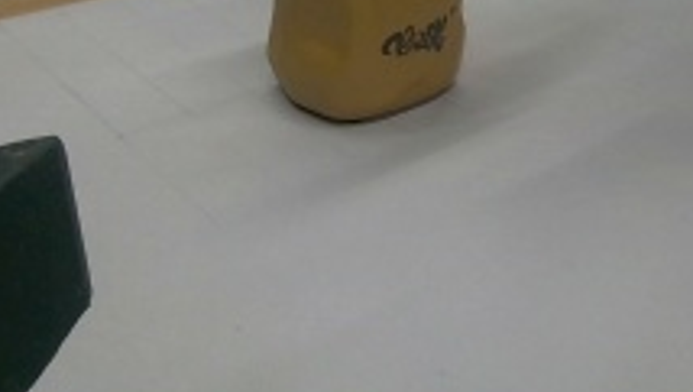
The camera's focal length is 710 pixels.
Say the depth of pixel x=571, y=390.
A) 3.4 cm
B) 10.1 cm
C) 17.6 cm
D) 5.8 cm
C
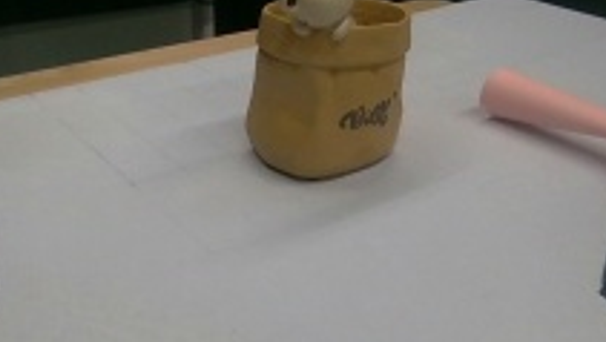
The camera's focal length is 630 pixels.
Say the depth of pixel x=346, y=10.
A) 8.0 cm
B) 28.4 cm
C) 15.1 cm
B
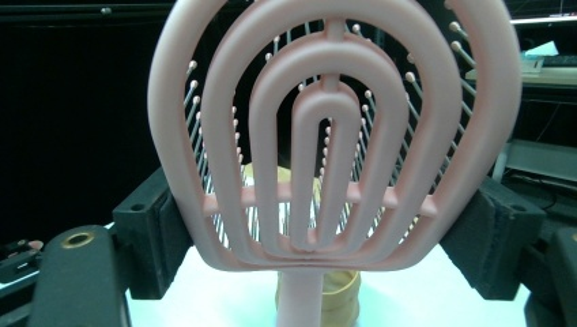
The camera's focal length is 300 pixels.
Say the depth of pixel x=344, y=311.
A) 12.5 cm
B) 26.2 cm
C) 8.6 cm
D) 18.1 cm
B
